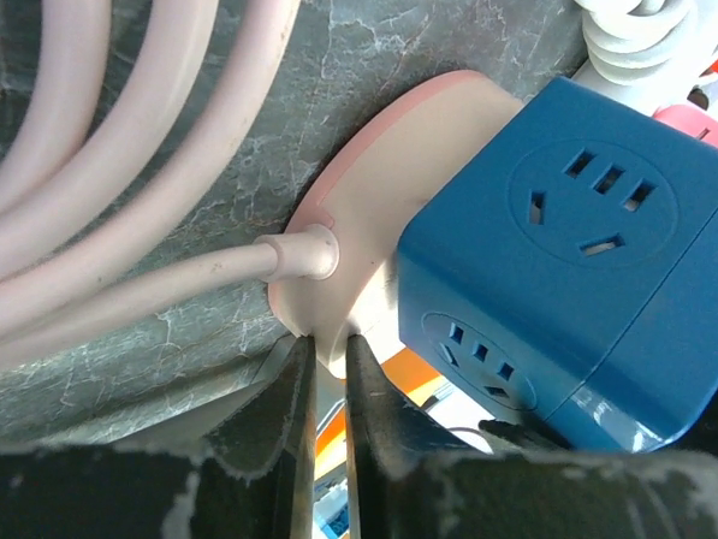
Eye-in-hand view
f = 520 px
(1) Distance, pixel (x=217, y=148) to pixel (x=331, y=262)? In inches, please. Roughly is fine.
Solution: ~2 in
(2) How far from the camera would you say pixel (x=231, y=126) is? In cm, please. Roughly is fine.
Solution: About 7 cm.
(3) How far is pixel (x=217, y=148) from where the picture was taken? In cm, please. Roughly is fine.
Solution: Approximately 7 cm.
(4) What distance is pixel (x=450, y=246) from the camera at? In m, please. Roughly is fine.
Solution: Pixel (x=450, y=246) sits about 0.11 m away.
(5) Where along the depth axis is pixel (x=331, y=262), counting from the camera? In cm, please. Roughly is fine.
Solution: I'd estimate 12 cm.
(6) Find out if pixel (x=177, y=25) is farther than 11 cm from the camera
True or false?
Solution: False.
